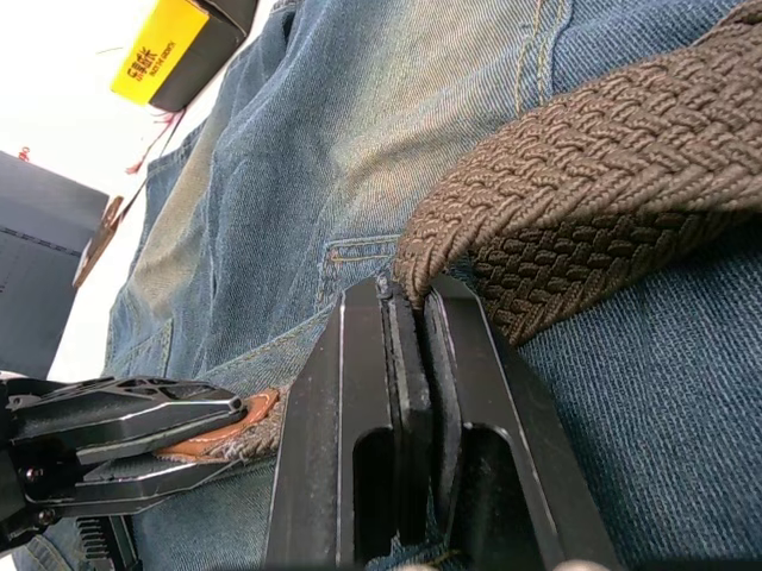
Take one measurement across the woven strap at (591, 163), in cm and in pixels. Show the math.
Actual size ≈ 3.3 cm
Opposite edges: (556, 99), (650, 270)
Size in the image = √((650 − 556)² + (270 − 99)²) = 195 px
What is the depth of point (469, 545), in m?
0.06
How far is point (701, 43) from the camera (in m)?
0.07
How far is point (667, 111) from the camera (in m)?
0.07
